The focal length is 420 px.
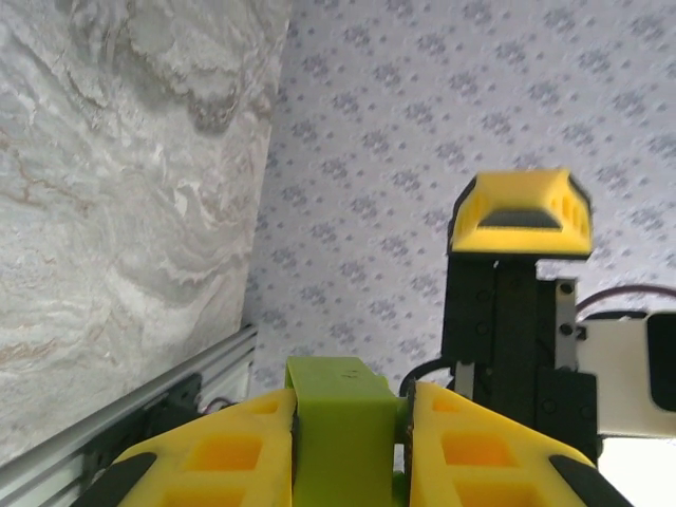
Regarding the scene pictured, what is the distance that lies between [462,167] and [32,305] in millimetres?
618

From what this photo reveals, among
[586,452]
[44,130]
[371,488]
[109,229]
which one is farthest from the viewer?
[109,229]

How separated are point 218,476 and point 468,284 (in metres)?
0.17

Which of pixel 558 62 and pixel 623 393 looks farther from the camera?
pixel 558 62

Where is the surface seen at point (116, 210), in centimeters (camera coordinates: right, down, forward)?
(-19.7, -3.8, 35.9)

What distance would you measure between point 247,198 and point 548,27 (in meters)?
0.55

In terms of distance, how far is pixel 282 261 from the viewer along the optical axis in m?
0.77

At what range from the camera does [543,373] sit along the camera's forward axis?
0.628ft

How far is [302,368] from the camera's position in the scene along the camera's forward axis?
9.5cm

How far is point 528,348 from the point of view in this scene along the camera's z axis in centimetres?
19.6

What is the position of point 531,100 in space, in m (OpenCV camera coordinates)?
(0.310, -0.252, 0.675)

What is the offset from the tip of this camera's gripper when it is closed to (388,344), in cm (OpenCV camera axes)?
(8.0, 12.9, 65.6)

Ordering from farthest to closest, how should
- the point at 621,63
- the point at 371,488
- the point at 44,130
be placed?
the point at 621,63 → the point at 44,130 → the point at 371,488

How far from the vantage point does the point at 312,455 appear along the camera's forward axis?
0.244 ft

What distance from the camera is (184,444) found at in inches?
2.53

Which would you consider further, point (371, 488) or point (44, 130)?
point (44, 130)

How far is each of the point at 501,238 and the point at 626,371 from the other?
92 mm

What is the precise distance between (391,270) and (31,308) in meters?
0.54

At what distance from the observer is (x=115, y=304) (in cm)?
38.0

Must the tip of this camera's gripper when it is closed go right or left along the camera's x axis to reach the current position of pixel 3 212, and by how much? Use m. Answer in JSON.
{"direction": "left", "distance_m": 0.217}

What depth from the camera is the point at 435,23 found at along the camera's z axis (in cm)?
69.1

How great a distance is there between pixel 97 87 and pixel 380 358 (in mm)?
600

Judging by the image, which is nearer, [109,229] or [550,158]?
[109,229]

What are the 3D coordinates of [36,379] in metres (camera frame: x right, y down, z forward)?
(-0.232, 0.095, 0.309)

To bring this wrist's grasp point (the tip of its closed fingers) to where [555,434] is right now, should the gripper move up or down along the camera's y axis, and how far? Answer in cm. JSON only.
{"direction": "down", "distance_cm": 4.6}

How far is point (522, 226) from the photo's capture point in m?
0.15

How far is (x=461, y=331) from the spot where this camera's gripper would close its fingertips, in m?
0.12
